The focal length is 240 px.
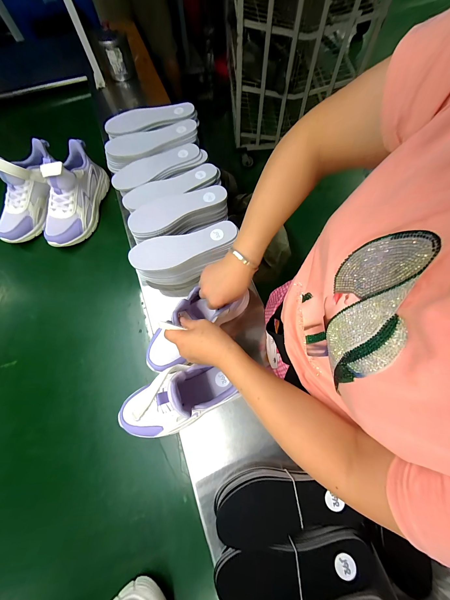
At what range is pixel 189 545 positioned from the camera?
39.5 centimetres

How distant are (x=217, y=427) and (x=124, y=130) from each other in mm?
736

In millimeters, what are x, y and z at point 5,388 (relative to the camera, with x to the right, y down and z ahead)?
(-444, 179, 478)

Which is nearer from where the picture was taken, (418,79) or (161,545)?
(418,79)

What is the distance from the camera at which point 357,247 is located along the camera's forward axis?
20.8cm

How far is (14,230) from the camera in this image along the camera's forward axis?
1.886ft

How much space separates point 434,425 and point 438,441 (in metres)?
0.01

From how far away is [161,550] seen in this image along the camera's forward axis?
15.26 inches

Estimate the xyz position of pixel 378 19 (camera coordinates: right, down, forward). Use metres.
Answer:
(0.659, -1.199, 1.013)

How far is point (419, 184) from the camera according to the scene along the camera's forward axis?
0.561ft

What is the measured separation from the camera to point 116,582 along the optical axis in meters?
0.37

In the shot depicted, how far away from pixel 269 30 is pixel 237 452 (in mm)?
1708

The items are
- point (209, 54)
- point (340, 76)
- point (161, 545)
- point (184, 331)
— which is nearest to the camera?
point (184, 331)

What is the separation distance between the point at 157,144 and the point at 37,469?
74.5 centimetres

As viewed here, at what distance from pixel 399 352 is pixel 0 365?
67.7 cm

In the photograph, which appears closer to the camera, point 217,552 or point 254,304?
point 217,552

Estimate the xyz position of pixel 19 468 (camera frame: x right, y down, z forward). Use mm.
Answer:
(-374, 306, 430)

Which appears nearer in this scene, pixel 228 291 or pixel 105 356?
pixel 228 291

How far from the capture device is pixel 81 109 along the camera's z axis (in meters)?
0.90

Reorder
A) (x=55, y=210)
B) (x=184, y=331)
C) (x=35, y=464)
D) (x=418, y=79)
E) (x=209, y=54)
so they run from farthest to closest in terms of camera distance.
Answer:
(x=209, y=54)
(x=55, y=210)
(x=35, y=464)
(x=184, y=331)
(x=418, y=79)

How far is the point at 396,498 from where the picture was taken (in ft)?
0.60

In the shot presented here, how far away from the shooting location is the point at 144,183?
55.8 centimetres

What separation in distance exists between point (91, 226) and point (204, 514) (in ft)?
2.15
